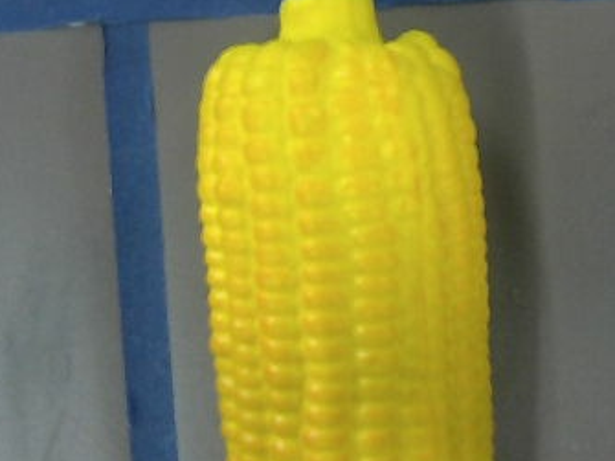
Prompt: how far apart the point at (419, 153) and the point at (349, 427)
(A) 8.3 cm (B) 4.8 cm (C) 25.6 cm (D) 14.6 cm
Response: B

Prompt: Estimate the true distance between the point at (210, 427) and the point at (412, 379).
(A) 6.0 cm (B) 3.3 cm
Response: A

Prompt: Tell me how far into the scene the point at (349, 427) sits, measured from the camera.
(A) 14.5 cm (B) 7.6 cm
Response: A

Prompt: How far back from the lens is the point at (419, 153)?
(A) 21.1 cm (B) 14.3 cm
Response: B

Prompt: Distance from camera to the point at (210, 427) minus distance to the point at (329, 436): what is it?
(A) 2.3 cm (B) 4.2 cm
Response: B

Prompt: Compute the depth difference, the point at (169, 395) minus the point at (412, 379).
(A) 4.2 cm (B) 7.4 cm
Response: A

